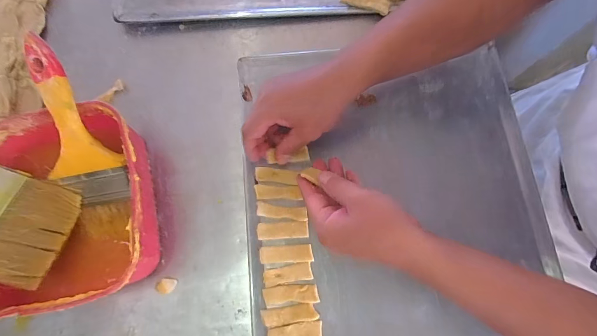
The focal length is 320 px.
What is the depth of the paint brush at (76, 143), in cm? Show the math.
Edge pixels: (23, 44), (130, 208)
Actual size across the line of sight ≈ 19.8 cm
Size in the image = √((130 - 23)² + (208 - 44)²) = 196 px
Depth = focal length · actual size / size in the image = 320 · 19.8 / 196 = 32.3 cm
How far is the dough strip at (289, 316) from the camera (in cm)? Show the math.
Edge pixels: (262, 320), (316, 310)
Actual size across the line of sight ≈ 5.7 cm
Size in the image = √((316 - 262)² + (320 - 310)²) = 55 px
Depth = focal length · actual size / size in the image = 320 · 5.7 / 55 = 33.2 cm
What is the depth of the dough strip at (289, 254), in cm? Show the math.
Edge pixels: (259, 255), (312, 252)
Actual size across the line of sight ≈ 5.8 cm
Size in the image = √((312 - 259)² + (255 - 252)²) = 53 px
Depth = focal length · actual size / size in the image = 320 · 5.8 / 53 = 35.0 cm
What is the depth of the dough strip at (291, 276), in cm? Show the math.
Edge pixels: (263, 278), (311, 270)
Actual size across the line of sight ≈ 5.3 cm
Size in the image = √((311 - 263)² + (278 - 270)²) = 49 px
Depth = focal length · actual size / size in the image = 320 · 5.3 / 49 = 34.6 cm
